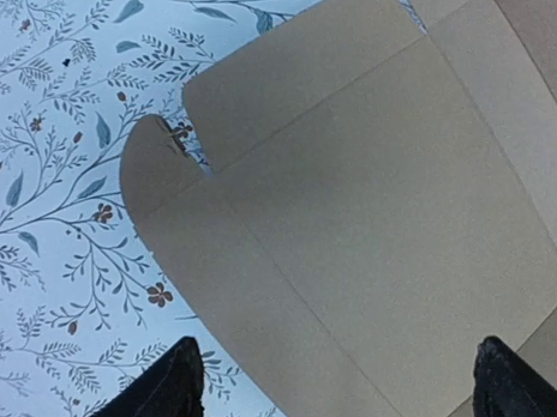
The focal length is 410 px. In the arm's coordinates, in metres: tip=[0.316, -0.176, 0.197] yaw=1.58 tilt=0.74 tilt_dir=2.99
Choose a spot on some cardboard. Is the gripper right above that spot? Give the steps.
Cardboard: at (503, 170)
Going straight down, the gripper lands at: (299, 305)
Error right in the image ≈ 0.166 m
Error up in the image ≈ 0.103 m
Image right, in the arm's axes = (cos(yaw), sin(yaw)) = (cos(1.58), sin(1.58)) = (-0.009, 1.000)
Image up, in the arm's axes = (-sin(yaw), cos(yaw)) = (-1.000, -0.009)
Move = error right × image right + error up × image up = 0.166 × (-0.009, 1.000) + 0.103 × (-1.000, -0.009) = (-0.104, 0.165) m
Target = tip + move = (0.316, -0.176) + (-0.104, 0.165) = (0.212, -0.011) m
Length of the move = √((-0.104)² + 0.165²) = 0.195 m
Lined up (within 0.02 m)? 0.195 ≥ 0.02, so no
